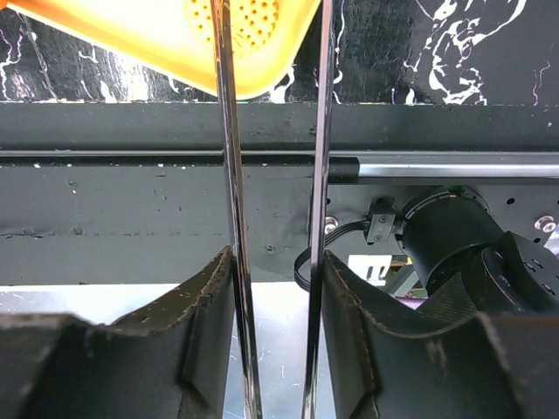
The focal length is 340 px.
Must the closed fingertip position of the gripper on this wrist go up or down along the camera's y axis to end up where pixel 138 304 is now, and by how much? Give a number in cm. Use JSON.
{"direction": "down", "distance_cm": 6.6}

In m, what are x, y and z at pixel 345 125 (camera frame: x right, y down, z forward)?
(0.044, -0.062, 0.239)

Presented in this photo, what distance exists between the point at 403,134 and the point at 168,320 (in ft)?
0.722

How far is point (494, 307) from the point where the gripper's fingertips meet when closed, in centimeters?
9.8

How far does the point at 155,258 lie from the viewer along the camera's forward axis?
0.934 ft

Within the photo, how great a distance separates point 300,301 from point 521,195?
0.668ft

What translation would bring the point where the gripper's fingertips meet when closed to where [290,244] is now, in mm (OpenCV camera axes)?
(8, 6, 131)

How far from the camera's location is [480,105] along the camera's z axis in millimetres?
221

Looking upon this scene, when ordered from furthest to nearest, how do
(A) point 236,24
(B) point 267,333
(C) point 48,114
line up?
1. (B) point 267,333
2. (C) point 48,114
3. (A) point 236,24

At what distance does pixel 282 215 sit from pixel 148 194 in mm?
100

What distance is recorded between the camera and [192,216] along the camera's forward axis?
263 millimetres

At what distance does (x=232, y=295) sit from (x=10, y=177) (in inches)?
8.66

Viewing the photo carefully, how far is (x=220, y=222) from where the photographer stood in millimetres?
267

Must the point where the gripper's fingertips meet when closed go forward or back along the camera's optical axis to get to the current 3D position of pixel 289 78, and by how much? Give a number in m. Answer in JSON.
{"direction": "forward", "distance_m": 0.058}

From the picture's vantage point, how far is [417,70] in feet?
0.677

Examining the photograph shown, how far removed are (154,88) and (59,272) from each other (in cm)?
18.8

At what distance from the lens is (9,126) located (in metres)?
0.229

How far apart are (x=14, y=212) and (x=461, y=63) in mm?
327

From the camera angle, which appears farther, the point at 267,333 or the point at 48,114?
the point at 267,333

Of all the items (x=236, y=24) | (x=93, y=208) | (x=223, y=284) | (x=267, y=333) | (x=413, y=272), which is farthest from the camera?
(x=267, y=333)

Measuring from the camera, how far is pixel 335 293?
9.7cm

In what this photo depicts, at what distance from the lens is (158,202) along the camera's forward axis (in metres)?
0.255

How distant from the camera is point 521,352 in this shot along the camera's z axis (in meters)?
0.031

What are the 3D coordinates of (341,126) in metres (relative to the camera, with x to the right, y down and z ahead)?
(0.041, -0.061, 0.239)

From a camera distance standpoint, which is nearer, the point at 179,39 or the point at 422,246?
the point at 179,39

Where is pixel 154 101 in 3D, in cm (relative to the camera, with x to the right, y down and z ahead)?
(-8.1, -7.0, 21.3)

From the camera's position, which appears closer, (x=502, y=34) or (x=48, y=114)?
(x=502, y=34)
